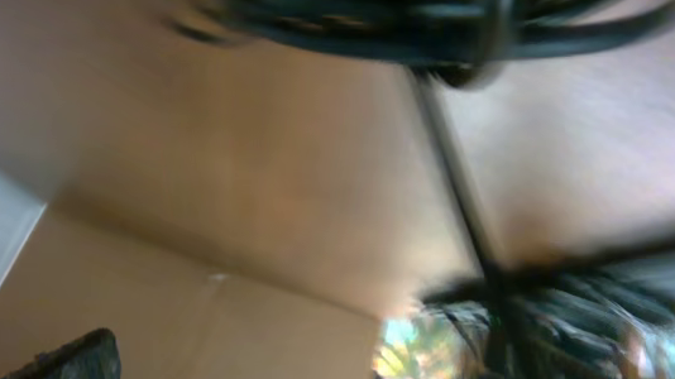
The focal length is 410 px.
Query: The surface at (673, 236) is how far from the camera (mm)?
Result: 270 millimetres
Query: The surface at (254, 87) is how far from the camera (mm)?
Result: 248 millimetres
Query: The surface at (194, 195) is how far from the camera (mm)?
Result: 481 millimetres
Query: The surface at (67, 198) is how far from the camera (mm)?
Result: 729 millimetres
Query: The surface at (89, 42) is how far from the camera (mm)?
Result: 251 millimetres
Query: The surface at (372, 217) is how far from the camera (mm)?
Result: 387 millimetres
